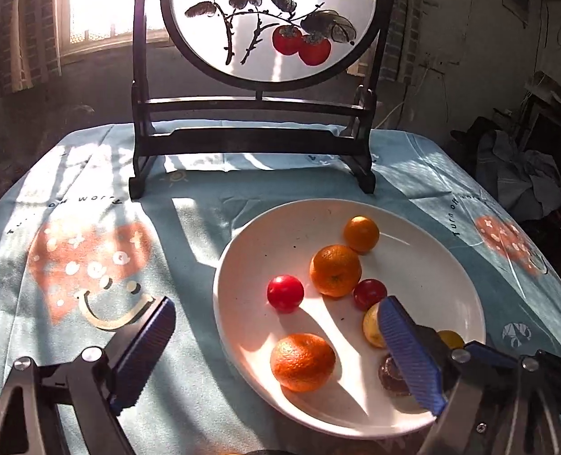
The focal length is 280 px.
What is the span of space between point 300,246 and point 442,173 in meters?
0.371

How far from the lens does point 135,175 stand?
1.104 feet

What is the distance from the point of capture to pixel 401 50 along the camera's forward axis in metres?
0.747

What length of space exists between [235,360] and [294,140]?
33.9cm

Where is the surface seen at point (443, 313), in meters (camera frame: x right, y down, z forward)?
(0.168, 0.089, 0.240)

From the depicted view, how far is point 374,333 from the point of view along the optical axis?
197mm

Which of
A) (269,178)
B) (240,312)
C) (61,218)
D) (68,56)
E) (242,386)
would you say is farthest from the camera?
(68,56)

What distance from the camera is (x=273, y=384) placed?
0.533 ft

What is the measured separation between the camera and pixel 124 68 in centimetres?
74.6

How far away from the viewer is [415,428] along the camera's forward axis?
0.429ft

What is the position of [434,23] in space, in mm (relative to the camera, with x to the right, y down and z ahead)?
(652, -849, 782)

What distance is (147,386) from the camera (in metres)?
0.165

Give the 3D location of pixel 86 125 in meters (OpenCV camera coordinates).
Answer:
(-0.681, -0.357, 0.747)

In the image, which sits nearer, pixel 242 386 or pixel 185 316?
pixel 242 386

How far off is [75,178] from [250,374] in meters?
0.393

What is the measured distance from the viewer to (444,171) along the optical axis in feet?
1.582

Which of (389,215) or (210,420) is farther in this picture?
(389,215)

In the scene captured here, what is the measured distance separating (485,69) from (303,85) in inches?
49.82

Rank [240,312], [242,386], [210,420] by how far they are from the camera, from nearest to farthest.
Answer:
[210,420], [242,386], [240,312]

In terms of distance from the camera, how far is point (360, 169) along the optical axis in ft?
1.377

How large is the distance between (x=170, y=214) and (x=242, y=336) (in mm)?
177

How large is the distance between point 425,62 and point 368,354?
120.3cm

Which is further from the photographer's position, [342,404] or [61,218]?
[61,218]
